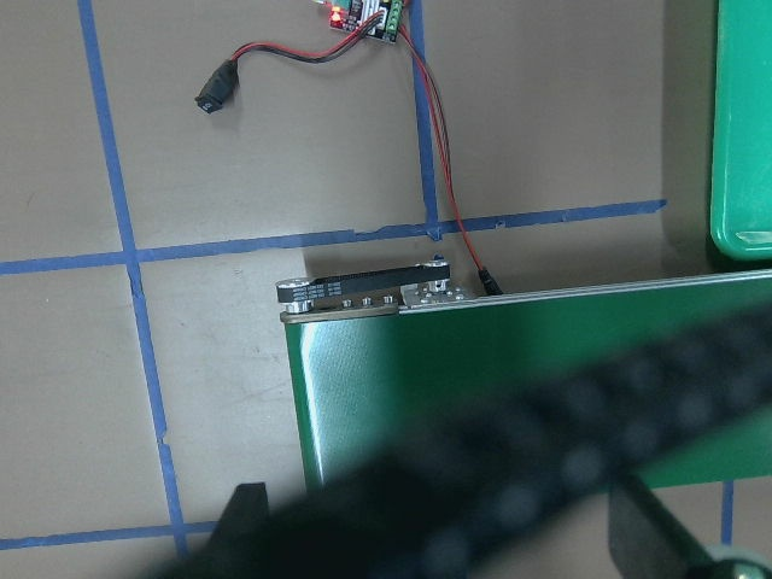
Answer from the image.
Q: To get my fingers lined up with the green tray located at [741, 208], which way and how far do I move sideways? Measure in cm.
A: Right 26.0 cm
Q: Looking at this photo, what's the depth of the green tray located at [741, 208]? Measure in cm.
A: 43.6 cm
